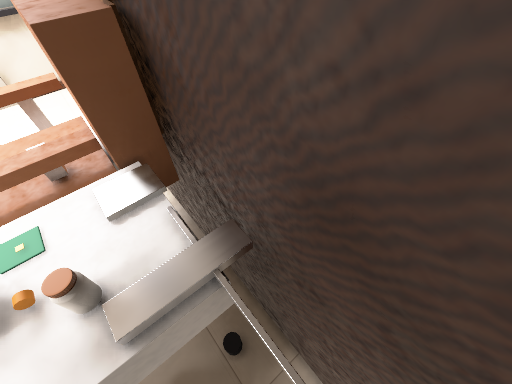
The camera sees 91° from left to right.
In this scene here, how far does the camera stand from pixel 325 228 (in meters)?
0.467

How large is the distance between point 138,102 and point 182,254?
505 millimetres

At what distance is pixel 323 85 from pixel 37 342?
726 millimetres

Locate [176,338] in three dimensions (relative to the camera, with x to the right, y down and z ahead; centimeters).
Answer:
(-18.6, 34.3, 58.6)

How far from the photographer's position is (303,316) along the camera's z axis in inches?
34.06

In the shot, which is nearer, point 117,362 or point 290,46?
point 290,46

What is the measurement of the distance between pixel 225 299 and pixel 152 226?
0.921ft

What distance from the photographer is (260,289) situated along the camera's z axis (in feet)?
3.914

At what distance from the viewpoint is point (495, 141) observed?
202 millimetres

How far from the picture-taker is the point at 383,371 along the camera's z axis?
585 mm

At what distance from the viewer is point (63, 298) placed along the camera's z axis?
0.490 m

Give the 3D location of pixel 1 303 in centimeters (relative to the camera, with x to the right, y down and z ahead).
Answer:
(-58.3, 25.5, 57.4)

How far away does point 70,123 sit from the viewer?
1.184 metres

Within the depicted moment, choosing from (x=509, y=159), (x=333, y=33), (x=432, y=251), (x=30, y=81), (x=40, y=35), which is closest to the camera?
(x=509, y=159)

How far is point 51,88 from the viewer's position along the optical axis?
1218mm

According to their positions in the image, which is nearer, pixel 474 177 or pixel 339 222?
pixel 474 177

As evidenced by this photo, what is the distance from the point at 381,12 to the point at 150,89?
89.1cm

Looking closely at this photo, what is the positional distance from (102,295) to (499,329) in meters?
0.700

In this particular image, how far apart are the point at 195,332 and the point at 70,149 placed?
0.729 metres

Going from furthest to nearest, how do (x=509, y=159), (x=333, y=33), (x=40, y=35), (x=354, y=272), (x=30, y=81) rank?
(x=30, y=81), (x=40, y=35), (x=354, y=272), (x=333, y=33), (x=509, y=159)

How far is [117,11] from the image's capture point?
0.717 m

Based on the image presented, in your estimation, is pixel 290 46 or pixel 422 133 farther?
pixel 290 46

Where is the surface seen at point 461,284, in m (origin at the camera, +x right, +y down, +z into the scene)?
(0.242, 0.109, 0.296)
